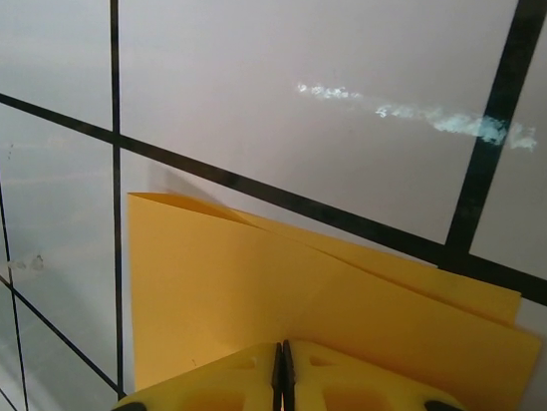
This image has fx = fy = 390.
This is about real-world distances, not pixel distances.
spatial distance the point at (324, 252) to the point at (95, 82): 9.0 centimetres
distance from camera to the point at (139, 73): 10.7 centimetres
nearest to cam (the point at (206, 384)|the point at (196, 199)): the point at (206, 384)
